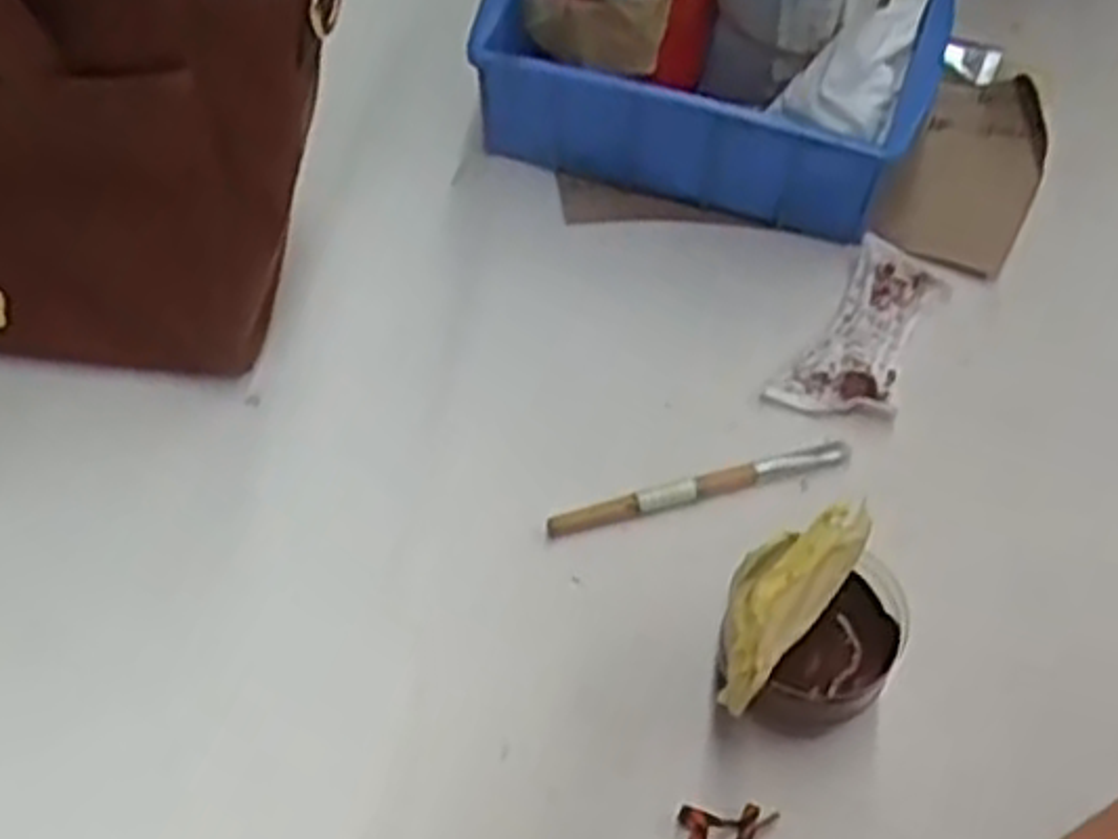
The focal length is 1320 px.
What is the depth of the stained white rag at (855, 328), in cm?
57.4
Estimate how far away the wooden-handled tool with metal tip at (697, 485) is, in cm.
53.8
